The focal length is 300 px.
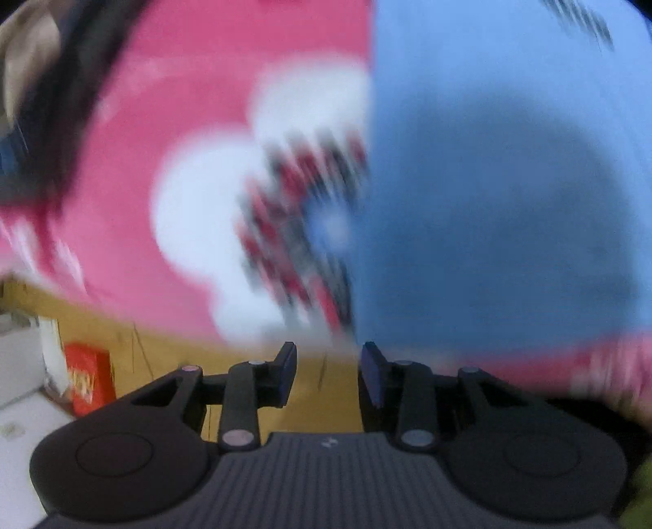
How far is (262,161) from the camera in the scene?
0.593 feet

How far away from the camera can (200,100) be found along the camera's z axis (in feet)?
0.586

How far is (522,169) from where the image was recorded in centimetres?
16.8

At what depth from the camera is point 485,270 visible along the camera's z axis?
0.591 feet

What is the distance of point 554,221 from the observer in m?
0.170

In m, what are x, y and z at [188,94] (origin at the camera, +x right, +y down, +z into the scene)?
(-0.102, -0.136, 0.179)

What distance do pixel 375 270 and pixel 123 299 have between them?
189 millimetres

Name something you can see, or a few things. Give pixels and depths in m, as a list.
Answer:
- pink flowered blanket [171, 183]: 0.186 m

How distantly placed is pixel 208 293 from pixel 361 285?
10.0 centimetres

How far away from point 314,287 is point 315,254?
0.067ft

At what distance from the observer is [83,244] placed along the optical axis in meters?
0.196

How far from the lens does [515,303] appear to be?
0.181 m

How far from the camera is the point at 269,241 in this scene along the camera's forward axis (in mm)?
186

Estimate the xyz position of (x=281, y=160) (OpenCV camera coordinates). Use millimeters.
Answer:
(-29, -74, 180)
